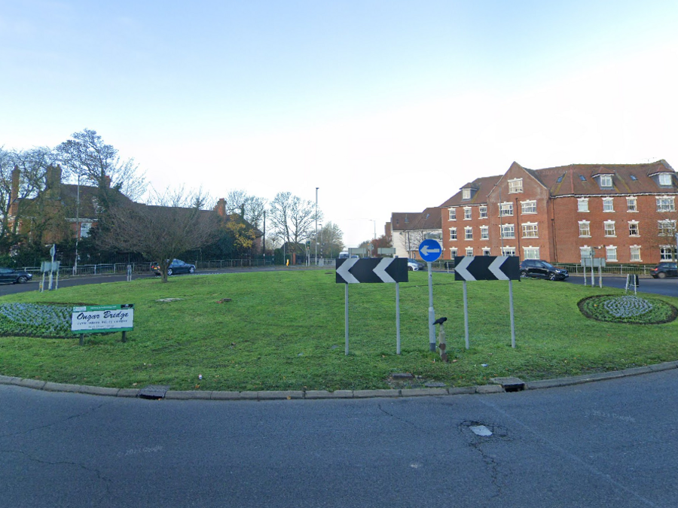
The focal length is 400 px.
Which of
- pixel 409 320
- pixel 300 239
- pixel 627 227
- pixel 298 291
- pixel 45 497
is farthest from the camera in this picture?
pixel 300 239

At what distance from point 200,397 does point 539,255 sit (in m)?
51.7

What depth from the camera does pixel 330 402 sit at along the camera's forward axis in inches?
243

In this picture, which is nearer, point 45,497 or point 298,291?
point 45,497

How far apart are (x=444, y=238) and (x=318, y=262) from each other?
1927 centimetres

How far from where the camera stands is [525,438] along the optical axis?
4956 millimetres

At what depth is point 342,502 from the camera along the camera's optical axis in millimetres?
3529

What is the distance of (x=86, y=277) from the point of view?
37472mm

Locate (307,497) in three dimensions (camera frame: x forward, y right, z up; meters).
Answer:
(3.61, -0.29, -2.19)

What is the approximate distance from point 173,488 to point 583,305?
16.9m

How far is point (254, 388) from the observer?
21.6 feet

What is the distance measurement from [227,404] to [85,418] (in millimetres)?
1938

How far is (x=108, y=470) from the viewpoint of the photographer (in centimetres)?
402

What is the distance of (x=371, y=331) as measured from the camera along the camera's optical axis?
10996mm

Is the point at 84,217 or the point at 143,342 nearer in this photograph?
the point at 143,342

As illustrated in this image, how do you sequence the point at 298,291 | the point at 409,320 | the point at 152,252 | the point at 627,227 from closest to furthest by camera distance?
the point at 409,320 < the point at 298,291 < the point at 152,252 < the point at 627,227

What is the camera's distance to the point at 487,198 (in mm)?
56861

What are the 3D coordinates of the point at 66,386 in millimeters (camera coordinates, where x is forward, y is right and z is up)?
(6721, -4692, -2285)

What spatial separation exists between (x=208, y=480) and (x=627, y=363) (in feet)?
27.0

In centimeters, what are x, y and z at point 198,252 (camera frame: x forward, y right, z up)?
(5302, -1885, 17)

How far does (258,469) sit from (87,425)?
275 centimetres

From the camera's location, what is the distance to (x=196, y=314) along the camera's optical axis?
1318 cm

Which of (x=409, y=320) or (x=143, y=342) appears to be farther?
(x=409, y=320)
